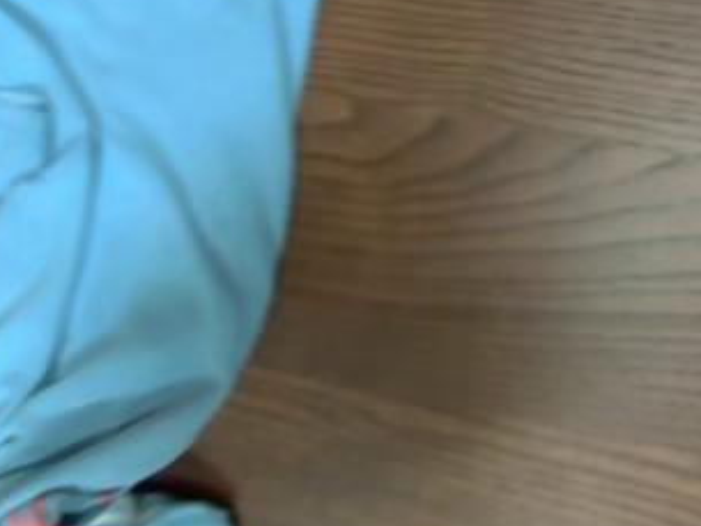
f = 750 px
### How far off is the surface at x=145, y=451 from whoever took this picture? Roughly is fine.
It's 32 cm away.

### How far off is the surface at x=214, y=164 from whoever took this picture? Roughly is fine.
It's 32 cm away.

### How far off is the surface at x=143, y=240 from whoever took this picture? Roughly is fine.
It's 33 cm away.

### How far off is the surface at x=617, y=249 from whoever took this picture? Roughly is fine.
It's 30 cm away.

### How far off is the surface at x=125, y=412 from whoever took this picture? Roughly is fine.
It's 33 cm away.

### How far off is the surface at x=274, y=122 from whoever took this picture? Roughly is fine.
It's 31 cm away.

